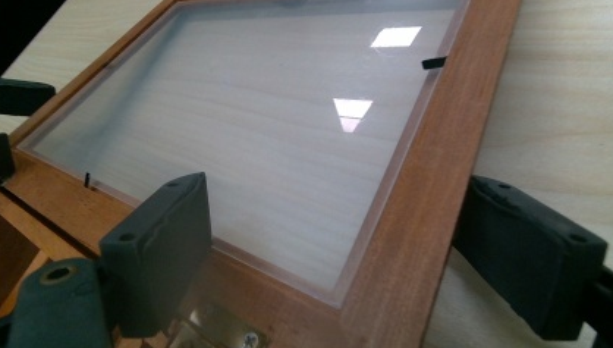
Q: Looking at this photo, what's the depth of the point at (x=308, y=328) (centimeters)? Digits only.
A: 7.0
Q: Looking at this photo, what's the depth of the point at (x=549, y=312) (centimeters)? Digits only.
A: 6.2
Q: Looking at this photo, what's the depth of the point at (x=531, y=181) (centimeters)? Digits only.
A: 11.3
Q: Looking at this photo, what's the depth of the point at (x=317, y=69) (centimeters)? Digits only.
A: 18.0
